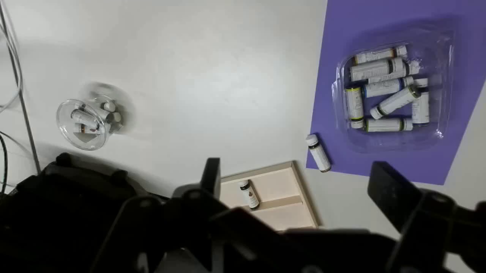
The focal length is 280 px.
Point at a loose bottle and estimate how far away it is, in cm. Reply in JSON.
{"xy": [319, 153], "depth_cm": 54.6}
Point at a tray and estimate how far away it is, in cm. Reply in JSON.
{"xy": [395, 139], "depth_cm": 51.9}
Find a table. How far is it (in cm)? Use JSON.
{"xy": [336, 202], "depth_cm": 60.9}
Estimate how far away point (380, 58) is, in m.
0.43
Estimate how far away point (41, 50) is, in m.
0.61
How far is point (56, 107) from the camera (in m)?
0.68
